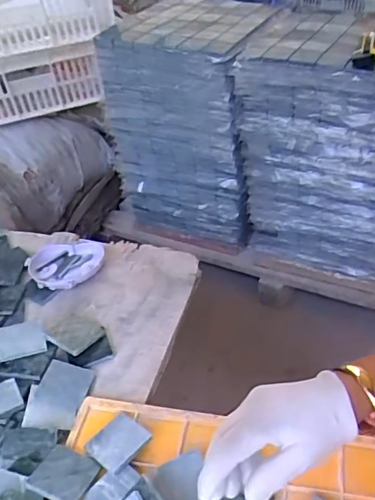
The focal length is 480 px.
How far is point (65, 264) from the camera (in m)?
0.651
